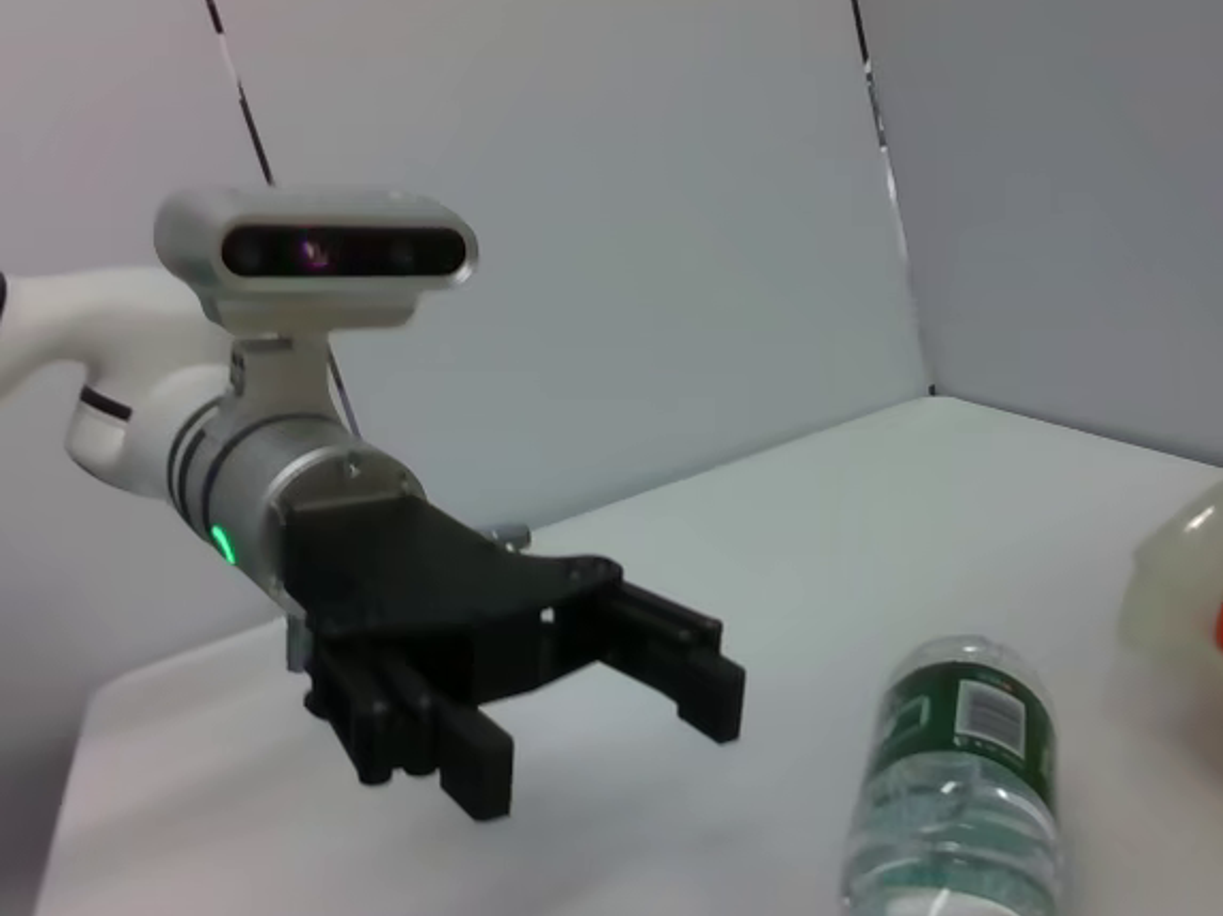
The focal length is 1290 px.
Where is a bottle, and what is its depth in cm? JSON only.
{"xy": [963, 797], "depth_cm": 36.2}
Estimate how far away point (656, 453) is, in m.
0.91
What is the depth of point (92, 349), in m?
0.48
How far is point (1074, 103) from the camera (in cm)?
70.9
